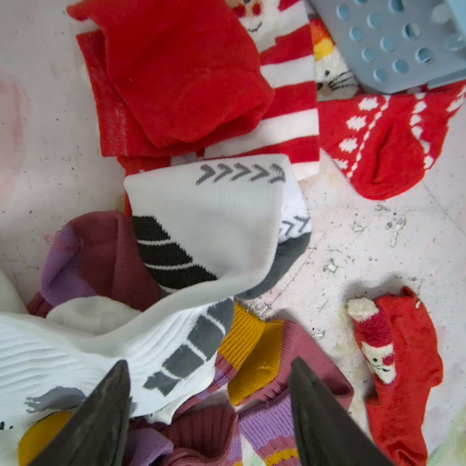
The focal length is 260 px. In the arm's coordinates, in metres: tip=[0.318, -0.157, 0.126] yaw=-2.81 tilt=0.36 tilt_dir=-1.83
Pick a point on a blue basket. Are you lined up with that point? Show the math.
Blue basket: pixel (408, 44)
Where the gripper would land: (199, 335)
Error right in the image ≈ 0.121 m
Error up in the image ≈ 0.133 m
Image right, in the arm's axes = (cos(yaw), sin(yaw)) = (cos(-2.81), sin(-2.81)) = (-0.946, -0.326)
Image up, in the arm's axes = (-sin(yaw), cos(yaw)) = (0.326, -0.946)
Move = error right * image right + error up * image up = 0.121 * (-0.946, -0.326) + 0.133 * (0.326, -0.946) = (-0.071, -0.165) m
New position = tip + move = (0.318, -0.157) + (-0.071, -0.165) = (0.247, -0.322) m
Length of the move = sqrt((-0.071)^2 + (-0.165)^2) = 0.180 m
Lined up (within 0.02 m)? 0.180 >= 0.02, so no
